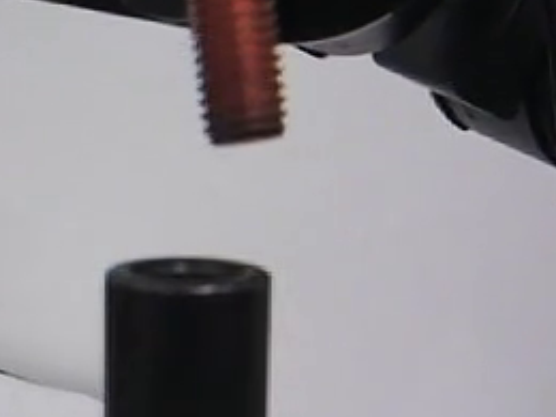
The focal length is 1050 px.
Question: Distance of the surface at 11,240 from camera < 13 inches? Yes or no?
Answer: no

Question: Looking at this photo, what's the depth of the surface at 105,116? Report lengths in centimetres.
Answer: 72.4 centimetres

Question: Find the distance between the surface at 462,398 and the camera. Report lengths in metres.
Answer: 0.727 metres

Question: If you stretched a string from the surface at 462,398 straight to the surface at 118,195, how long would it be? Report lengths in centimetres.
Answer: 27.3 centimetres

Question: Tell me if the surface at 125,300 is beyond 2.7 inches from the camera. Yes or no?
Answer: yes

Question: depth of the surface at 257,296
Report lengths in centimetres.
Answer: 10.8 centimetres

